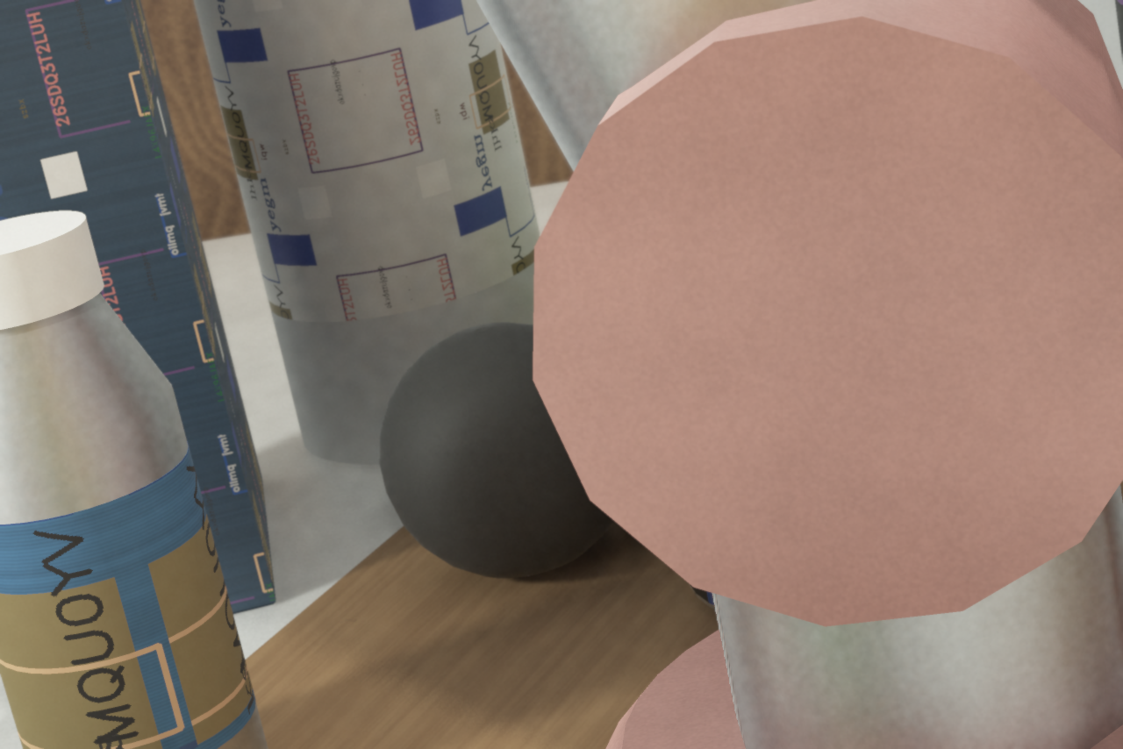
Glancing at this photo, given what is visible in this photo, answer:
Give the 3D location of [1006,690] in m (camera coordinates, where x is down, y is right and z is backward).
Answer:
(0.044, 0.061, -0.318)

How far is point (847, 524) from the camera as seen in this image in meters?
0.30

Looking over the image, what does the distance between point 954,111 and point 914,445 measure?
4.3cm

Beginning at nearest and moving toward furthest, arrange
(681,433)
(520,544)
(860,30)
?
1. (860,30)
2. (681,433)
3. (520,544)

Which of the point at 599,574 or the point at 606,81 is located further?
the point at 599,574

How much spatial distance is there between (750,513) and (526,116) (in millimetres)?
644

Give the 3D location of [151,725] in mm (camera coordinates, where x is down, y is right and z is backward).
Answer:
(64, -75, -421)

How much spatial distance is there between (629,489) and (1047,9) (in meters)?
0.09

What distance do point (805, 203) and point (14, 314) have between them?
174 millimetres

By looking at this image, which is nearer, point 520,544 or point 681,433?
point 681,433

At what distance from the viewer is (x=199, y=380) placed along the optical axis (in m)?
0.51

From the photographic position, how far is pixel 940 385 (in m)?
0.29

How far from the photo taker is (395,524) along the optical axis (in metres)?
0.57

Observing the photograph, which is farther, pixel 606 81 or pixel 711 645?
pixel 711 645

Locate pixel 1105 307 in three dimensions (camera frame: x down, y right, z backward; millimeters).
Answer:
(-8, 66, -281)

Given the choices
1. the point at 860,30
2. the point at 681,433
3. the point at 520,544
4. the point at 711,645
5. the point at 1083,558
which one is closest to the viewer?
the point at 860,30

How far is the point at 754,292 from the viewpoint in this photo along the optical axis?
0.29m

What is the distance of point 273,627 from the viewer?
0.52m

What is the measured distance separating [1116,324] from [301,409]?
0.37 metres

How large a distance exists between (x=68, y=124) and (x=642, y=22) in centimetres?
23.2

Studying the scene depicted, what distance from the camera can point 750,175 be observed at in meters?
0.28

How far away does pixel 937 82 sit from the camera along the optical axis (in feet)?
0.91

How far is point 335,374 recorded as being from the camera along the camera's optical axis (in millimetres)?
606
